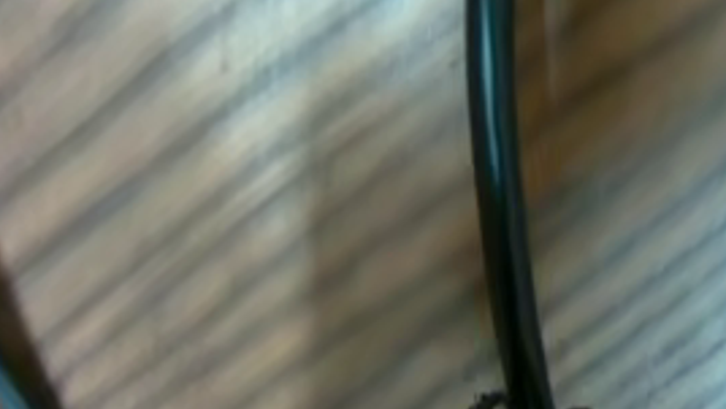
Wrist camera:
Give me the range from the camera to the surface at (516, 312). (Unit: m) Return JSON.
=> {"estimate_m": 0.110}
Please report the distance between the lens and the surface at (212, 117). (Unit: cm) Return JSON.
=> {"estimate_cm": 11.0}
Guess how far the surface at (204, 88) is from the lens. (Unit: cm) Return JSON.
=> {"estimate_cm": 10.9}
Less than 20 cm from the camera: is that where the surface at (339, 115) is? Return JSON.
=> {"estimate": true}
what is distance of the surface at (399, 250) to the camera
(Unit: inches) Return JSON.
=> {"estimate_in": 4.4}
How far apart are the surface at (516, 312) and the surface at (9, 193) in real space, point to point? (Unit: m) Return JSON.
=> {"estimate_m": 0.064}
